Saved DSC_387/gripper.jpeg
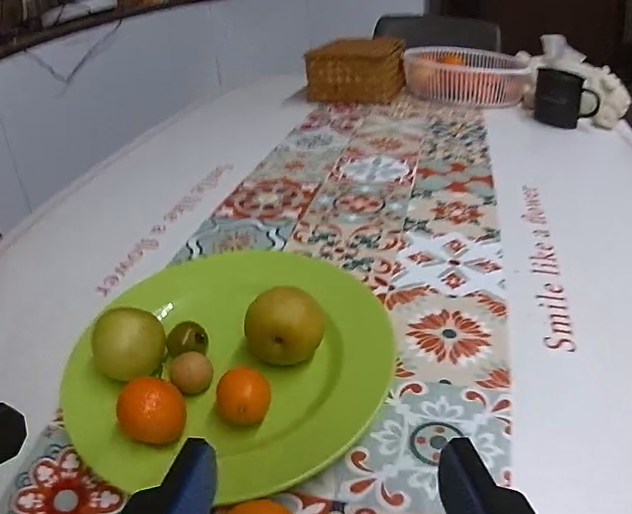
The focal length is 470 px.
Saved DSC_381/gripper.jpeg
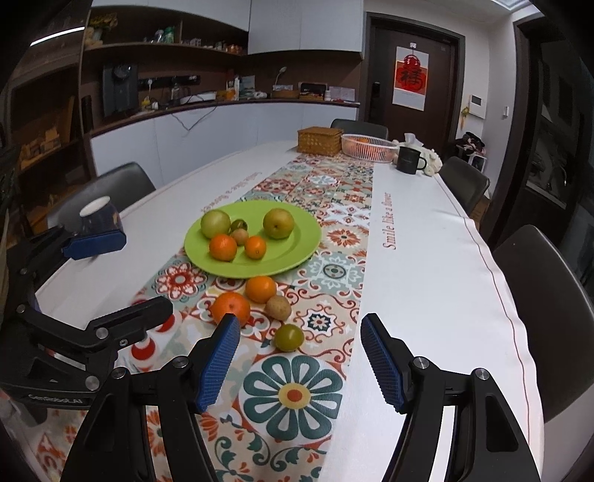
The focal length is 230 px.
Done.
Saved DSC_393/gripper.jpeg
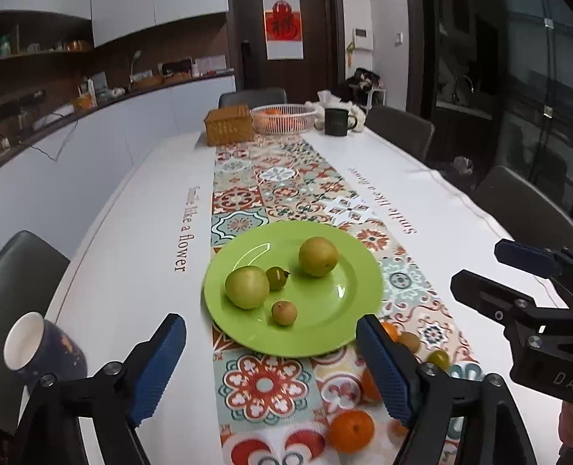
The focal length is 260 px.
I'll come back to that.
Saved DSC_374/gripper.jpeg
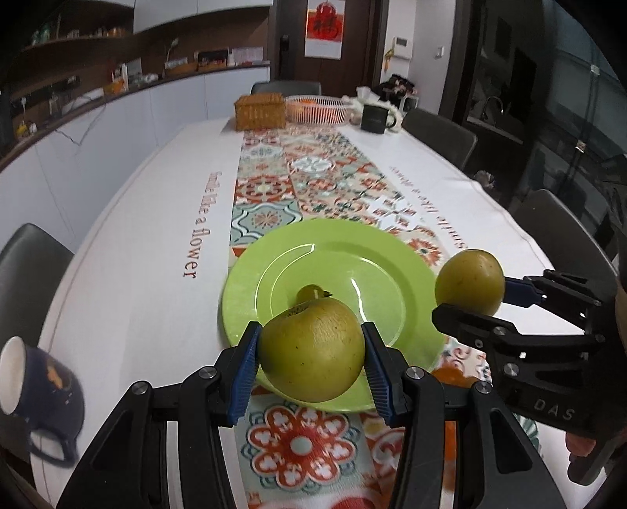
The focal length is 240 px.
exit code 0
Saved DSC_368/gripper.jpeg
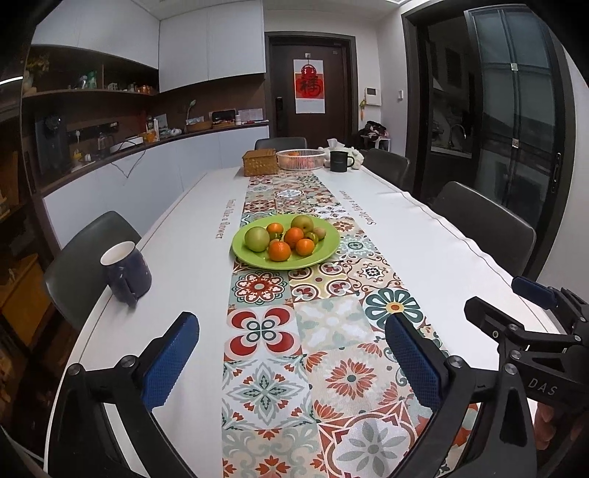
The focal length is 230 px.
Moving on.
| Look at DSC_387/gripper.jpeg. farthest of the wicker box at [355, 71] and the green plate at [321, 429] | the wicker box |
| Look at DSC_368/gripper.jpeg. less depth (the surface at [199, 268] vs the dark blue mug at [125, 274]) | the dark blue mug at [125, 274] |
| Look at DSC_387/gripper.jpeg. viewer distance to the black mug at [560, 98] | 27 inches |
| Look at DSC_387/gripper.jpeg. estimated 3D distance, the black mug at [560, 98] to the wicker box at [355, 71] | 14 inches |
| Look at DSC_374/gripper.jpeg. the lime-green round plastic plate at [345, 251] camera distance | 11 inches |
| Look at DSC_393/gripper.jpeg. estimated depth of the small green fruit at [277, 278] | 12 inches |
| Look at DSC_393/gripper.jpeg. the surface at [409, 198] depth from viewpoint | 20 inches |
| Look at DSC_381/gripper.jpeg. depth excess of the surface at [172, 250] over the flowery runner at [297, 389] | 6 inches |
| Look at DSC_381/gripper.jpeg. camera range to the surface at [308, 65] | 63 inches |
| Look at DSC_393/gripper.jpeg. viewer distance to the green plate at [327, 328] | 10 inches |
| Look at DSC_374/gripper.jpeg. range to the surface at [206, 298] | 9 inches |
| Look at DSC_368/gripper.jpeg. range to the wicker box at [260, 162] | 38 inches |
